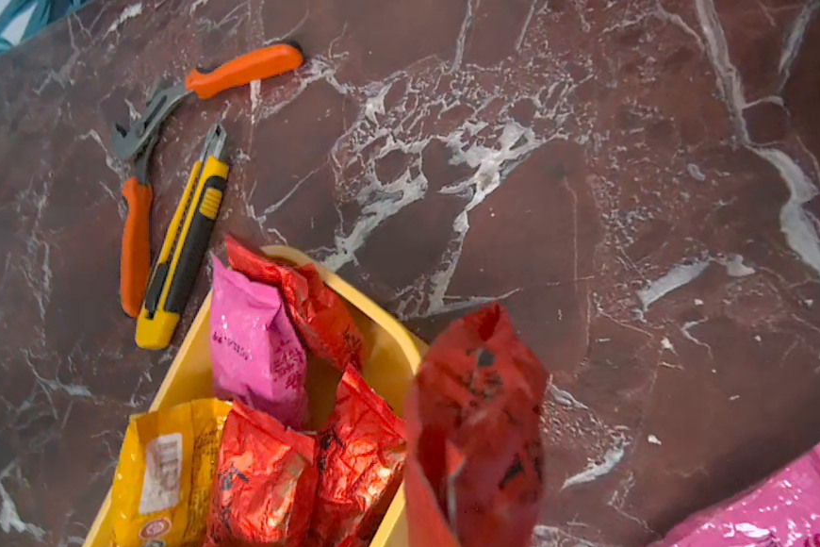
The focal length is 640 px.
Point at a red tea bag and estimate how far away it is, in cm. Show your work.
Pixel: (258, 527)
Opposite edges: (214, 489), (312, 508)
Size in the image = √((312 − 214)² + (508 − 489)²) = 100 px
True size ≈ 5.2 cm
Distance from the camera = focal length × true size / size in the image = 640 × 5.2 / 100 = 33.3 cm
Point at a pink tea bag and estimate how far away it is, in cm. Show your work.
Pixel: (258, 351)
Opposite edges: (211, 344), (300, 340)
Size in the image = √((300 − 211)² + (344 − 340)²) = 89 px
True size ≈ 4.7 cm
Distance from the camera = focal length × true size / size in the image = 640 × 4.7 / 89 = 33.8 cm
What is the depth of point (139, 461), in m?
0.309
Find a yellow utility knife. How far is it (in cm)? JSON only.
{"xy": [189, 233], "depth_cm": 45.0}
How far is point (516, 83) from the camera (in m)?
0.360
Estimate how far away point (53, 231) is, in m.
0.575
